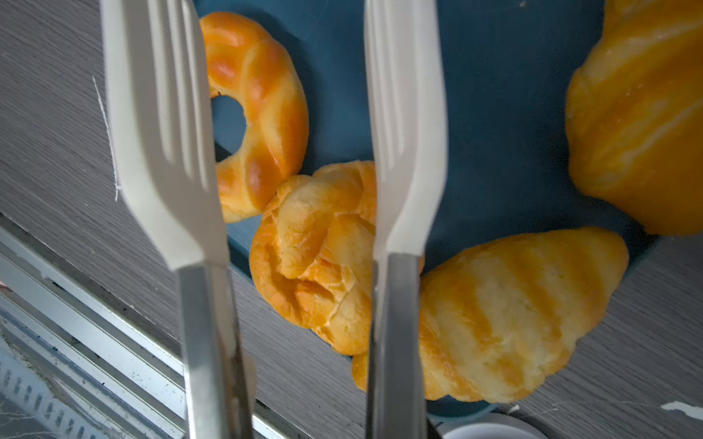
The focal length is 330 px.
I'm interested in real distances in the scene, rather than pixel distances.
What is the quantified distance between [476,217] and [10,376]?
0.375m

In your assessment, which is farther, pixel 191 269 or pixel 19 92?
pixel 19 92

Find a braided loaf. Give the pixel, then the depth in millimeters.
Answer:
[686,87], 137 millimeters

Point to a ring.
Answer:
(254, 112)

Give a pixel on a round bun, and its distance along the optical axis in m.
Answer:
(317, 253), 0.153 m

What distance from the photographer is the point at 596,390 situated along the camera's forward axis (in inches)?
7.99

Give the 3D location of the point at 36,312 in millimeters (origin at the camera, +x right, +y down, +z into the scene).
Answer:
(-254, 70, 234)

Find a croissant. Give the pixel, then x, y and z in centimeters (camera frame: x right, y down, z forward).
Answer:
(518, 312), at (7.0, 3.8, 15.1)

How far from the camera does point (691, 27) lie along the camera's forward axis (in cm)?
13.1

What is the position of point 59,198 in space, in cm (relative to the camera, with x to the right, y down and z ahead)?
(-21.5, -1.5, 21.5)

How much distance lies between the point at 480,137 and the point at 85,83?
0.820ft

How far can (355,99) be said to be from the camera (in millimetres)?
181

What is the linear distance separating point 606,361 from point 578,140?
0.120 metres

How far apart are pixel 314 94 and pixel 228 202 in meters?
0.074

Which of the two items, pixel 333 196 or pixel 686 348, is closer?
pixel 333 196

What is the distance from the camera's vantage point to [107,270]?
0.725 feet

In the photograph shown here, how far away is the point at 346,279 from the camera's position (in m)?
0.157

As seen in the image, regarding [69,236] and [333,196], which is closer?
[333,196]

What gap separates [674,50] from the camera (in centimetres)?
13.5

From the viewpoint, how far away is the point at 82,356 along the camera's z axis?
9.25 inches

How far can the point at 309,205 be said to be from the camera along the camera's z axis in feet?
0.462
